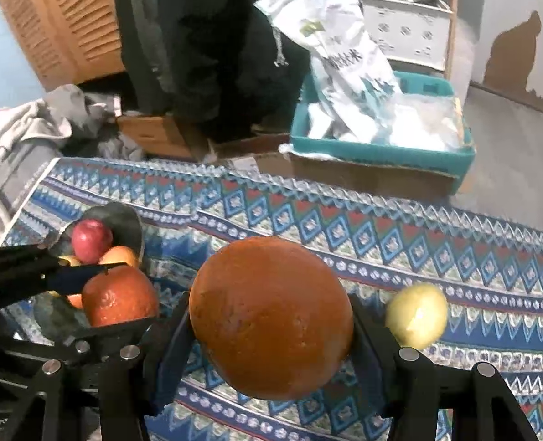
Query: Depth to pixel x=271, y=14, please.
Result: I'd estimate 0.396 metres.
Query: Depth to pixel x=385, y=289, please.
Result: I'd estimate 0.308 metres.
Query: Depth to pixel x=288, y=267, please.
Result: I'd estimate 0.085 metres.
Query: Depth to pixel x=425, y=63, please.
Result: I'd estimate 0.543 metres.
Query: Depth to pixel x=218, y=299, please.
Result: I'd estimate 0.082 metres.
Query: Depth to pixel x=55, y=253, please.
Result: I'd estimate 0.388 metres.
